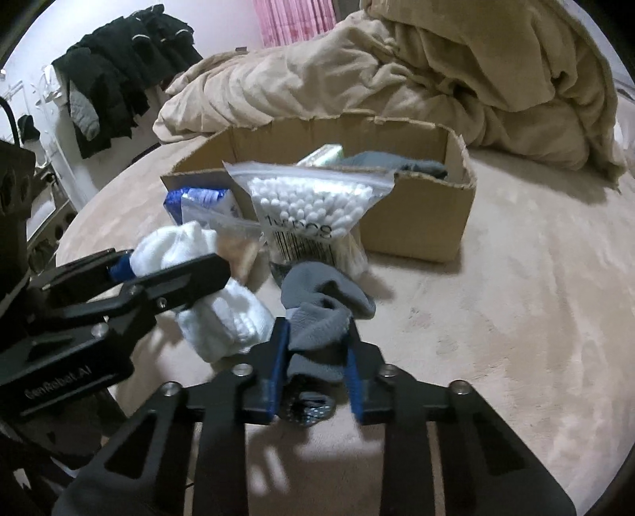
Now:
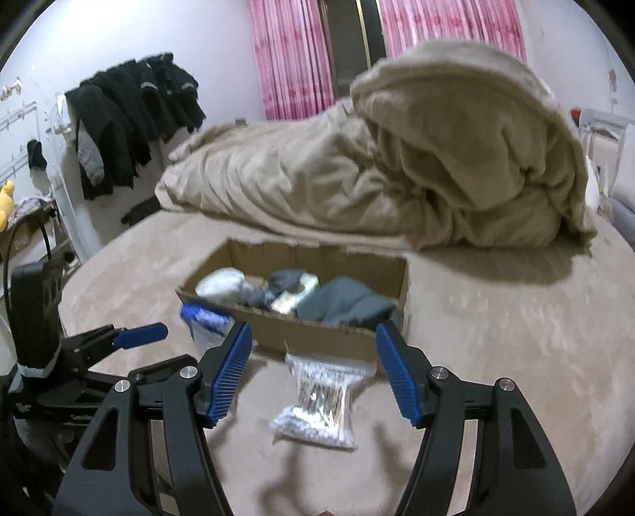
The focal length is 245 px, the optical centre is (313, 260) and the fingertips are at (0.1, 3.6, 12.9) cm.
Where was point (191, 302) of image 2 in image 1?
[178, 185]
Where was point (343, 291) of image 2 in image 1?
[376, 158]
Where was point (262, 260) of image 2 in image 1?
[270, 145]
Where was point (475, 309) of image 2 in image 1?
[525, 205]
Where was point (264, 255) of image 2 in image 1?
[272, 138]
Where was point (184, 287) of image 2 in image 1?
[173, 171]
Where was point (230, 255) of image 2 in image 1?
[232, 149]
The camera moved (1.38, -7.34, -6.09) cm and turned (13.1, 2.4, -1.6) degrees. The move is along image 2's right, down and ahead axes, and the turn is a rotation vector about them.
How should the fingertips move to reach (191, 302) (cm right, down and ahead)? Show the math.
Match in image 1: (178, 185)
Lens distortion: too large to triangulate
Depth by eye ≈ 24.7 cm
Right of the camera ≈ -13.7 cm
Down from the camera ≈ 4.7 cm
From the fingertips = (right, down, depth) - fingertips = (-13.7, 4.7, 24.7) - (0.1, 3.6, 12.9) = (-13.8, 1.1, 11.8) cm
Between the fingers? no
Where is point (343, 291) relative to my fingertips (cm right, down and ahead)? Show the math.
Match in image 1: (376, 158)
Lens distortion: too large to triangulate
Depth by eye ≈ 26.9 cm
Right of the camera = (x - centre x) * depth / focal length = (343 - 313) * 26.9 / 245 = 3.3 cm
Down from the camera = (y - centre y) * depth / focal length = (291 - 260) * 26.9 / 245 = 3.4 cm
From the fingertips = (right, down, depth) - fingertips = (3.3, 3.4, 26.9) - (0.1, 3.6, 12.9) = (3.2, -0.2, 14.0) cm
Between the fingers? no
